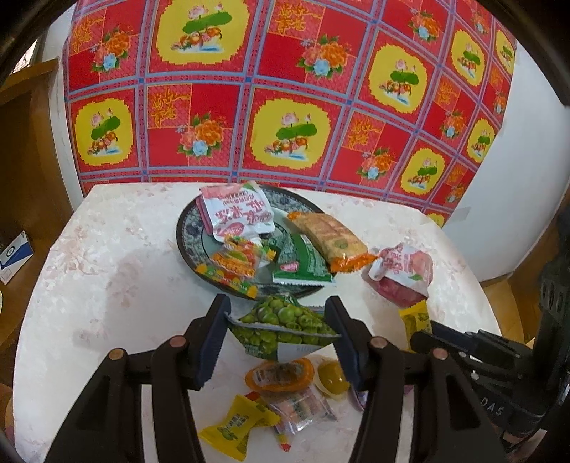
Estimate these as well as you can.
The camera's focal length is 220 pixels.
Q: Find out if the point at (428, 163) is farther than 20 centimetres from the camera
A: Yes.
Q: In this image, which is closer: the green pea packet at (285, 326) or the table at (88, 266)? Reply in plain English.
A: Of the table at (88, 266) and the green pea packet at (285, 326), the one nearer the lens is the green pea packet.
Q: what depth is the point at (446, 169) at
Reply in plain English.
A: The depth of the point at (446, 169) is 35.8 centimetres.
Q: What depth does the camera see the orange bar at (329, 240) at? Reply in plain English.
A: From the lens, the orange bar at (329, 240) is about 20.0 centimetres away.
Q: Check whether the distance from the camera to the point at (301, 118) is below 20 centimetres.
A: No.
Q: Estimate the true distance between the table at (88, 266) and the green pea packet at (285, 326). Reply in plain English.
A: The distance of the table at (88, 266) from the green pea packet at (285, 326) is about 20.4 centimetres.
